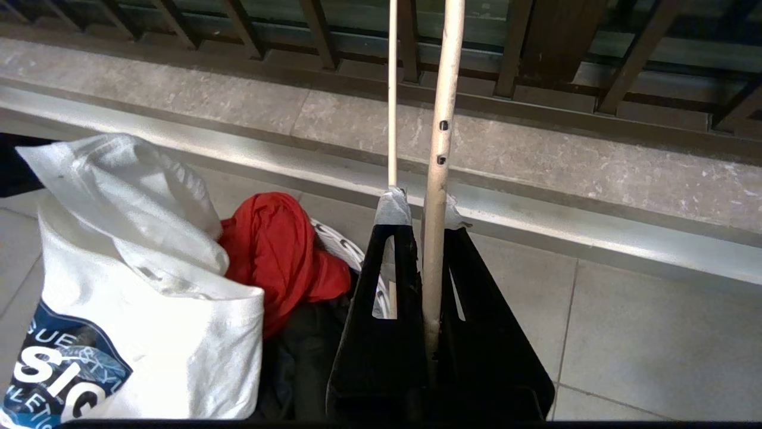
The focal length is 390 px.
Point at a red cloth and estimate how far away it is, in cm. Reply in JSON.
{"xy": [278, 263], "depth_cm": 43.8}
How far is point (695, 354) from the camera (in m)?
0.656
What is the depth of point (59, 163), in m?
0.257
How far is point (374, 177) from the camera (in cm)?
74.8
